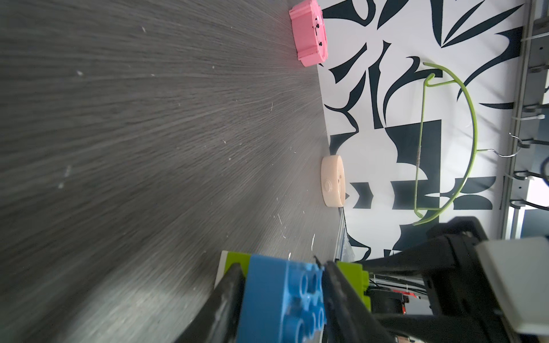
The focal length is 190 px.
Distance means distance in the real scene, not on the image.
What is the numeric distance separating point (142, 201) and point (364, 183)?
65.0cm

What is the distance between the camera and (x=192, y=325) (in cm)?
5.9

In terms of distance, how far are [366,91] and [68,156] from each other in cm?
61.1

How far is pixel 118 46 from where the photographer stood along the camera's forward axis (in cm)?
9.6

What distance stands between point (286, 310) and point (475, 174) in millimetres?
691

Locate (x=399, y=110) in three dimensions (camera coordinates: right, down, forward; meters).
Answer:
(0.333, -0.142, 0.536)

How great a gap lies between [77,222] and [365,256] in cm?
83.5

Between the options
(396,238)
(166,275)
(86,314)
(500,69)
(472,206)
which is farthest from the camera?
(396,238)

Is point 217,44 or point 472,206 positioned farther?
point 472,206

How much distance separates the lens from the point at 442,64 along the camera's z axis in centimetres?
47.0

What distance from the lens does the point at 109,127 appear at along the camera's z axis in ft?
0.296

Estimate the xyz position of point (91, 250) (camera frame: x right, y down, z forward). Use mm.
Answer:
(-80, 34, 81)

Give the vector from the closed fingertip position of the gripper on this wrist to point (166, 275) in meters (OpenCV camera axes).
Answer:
(-0.065, 0.009, 0.014)

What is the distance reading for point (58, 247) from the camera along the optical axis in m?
0.073

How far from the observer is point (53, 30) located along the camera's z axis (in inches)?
2.98

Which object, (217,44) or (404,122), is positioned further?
(404,122)

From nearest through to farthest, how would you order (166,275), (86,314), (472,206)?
(86,314)
(166,275)
(472,206)

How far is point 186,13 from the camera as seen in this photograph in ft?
0.446

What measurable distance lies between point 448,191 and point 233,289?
70.0 centimetres

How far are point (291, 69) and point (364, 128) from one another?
1.159ft

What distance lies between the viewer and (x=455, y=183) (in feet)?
1.777

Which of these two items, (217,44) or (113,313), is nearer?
(113,313)

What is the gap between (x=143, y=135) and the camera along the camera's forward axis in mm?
104

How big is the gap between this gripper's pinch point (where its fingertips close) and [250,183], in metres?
0.107

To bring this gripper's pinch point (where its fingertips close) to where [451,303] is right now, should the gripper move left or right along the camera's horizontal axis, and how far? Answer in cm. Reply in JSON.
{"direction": "right", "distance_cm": 12.9}

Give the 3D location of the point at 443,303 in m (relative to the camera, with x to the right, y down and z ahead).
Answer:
(0.126, 0.100, 0.147)

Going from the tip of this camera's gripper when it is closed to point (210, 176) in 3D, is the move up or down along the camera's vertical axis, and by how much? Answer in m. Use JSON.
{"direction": "up", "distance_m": 0.042}
